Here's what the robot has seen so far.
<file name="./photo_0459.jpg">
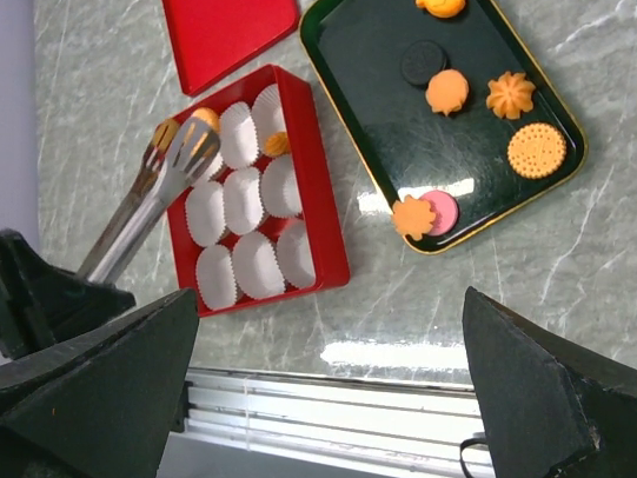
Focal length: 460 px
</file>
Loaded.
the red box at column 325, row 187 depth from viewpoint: 511 mm.
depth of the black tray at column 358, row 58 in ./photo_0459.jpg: 507 mm.
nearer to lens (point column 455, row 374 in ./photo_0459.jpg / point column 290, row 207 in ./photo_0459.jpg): Point column 455, row 374 in ./photo_0459.jpg.
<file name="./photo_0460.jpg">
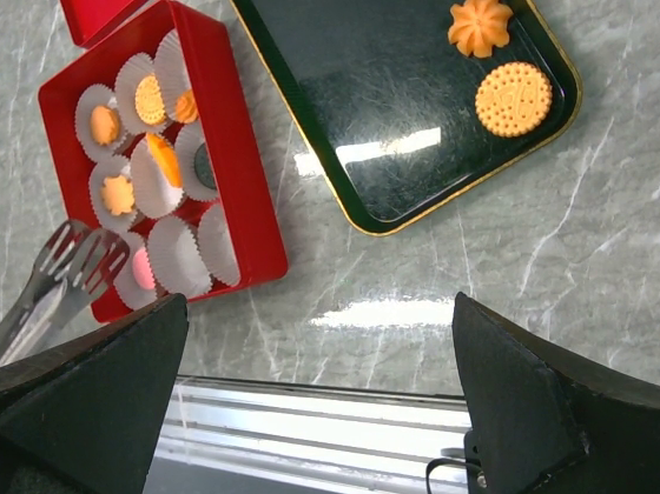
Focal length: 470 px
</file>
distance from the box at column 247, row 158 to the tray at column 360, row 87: 114 mm.
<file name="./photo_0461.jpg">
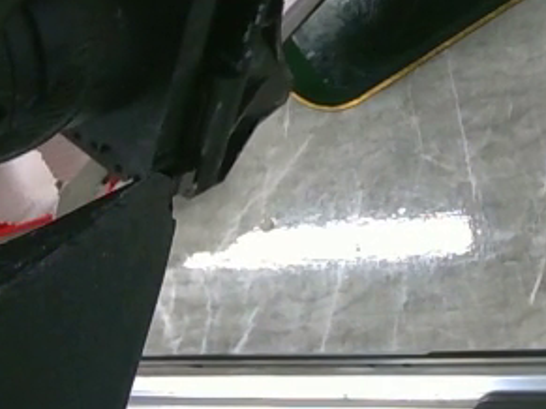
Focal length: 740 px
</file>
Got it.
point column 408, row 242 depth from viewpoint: 382 mm.
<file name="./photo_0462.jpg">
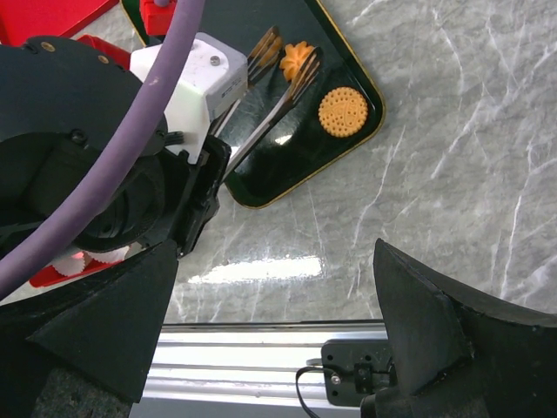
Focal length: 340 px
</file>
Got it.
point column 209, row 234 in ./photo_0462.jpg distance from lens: 408 mm.
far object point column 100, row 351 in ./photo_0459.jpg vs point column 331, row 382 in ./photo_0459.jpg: Point column 331, row 382 in ./photo_0459.jpg.
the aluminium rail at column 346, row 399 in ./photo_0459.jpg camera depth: 508 mm.
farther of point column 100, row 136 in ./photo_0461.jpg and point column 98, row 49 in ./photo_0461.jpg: Point column 100, row 136 in ./photo_0461.jpg.
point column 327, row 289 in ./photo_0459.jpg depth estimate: 484 mm.
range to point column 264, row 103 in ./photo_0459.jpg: 547 mm.
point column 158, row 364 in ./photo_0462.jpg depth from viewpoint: 444 mm.
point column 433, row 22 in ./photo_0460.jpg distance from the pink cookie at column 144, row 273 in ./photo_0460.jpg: 369 mm.
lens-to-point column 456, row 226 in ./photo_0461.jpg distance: 368 mm.
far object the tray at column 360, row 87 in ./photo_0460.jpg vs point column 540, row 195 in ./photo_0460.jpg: The tray at column 360, row 87 in ./photo_0460.jpg.
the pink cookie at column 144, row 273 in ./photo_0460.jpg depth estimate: 493 mm.
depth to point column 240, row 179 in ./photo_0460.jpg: 389 mm.
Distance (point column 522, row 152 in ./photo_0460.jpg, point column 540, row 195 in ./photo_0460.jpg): 34 mm.
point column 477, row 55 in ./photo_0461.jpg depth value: 346 mm.
